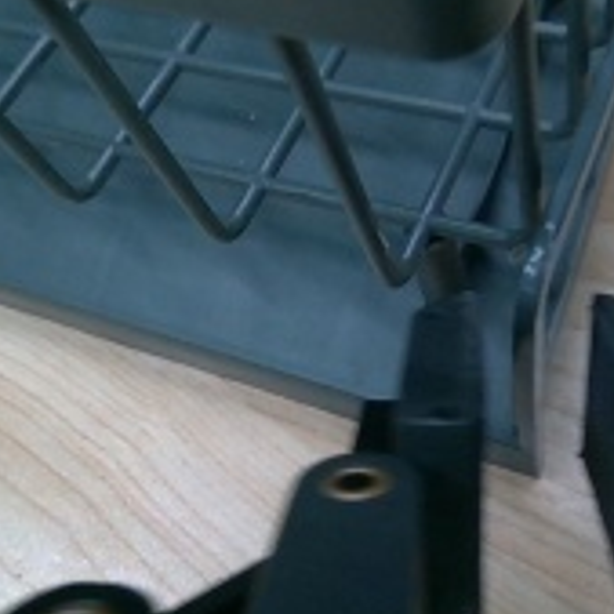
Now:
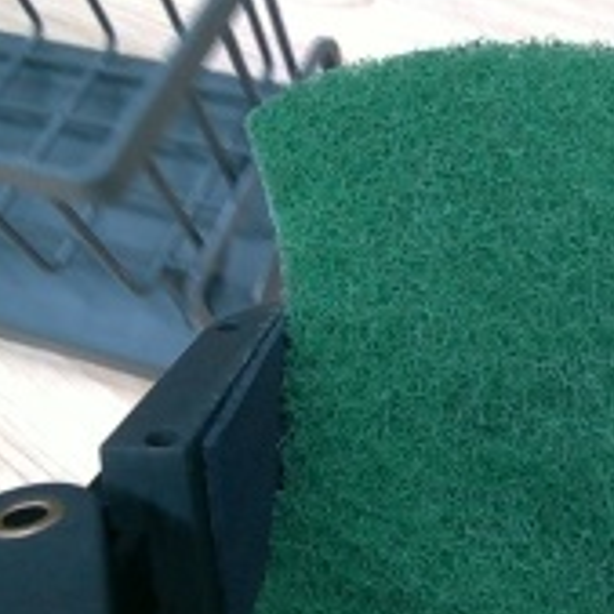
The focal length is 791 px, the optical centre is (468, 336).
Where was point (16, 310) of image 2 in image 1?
[146, 302]
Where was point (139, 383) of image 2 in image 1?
[335, 423]
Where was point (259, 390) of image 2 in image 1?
on the gripper
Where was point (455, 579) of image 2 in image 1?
out of view
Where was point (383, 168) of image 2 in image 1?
out of view
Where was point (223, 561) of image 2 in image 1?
on the gripper
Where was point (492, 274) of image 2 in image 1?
out of view
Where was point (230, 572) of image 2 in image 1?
on the gripper
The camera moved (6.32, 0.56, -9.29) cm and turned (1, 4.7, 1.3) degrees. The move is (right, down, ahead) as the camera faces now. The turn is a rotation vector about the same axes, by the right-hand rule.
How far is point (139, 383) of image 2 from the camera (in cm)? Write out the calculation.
Same point in image 1: (335, 423)
Lens distortion: small
With the camera's turn undone = (335, 423) rotated by (-1, -4.7, -1.3) degrees = (269, 442)
Parallax in x = 269 - 139 = 130 px
Pixels from centre = 269 - 468 = -199 px
Depth = (focal length * move right - pixels from centre * move ahead) / parallax = (791 * 6.32 - (-199) * (-9.29)) / 130 = (4999.12 - 1848.71) / 130 = 3150.41 / 130 = 24.2 cm
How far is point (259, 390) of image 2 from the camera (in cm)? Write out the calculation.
Same point in image 1: it moves with the camera, so can't triangulate
Depth by eye ~ 8.2 cm
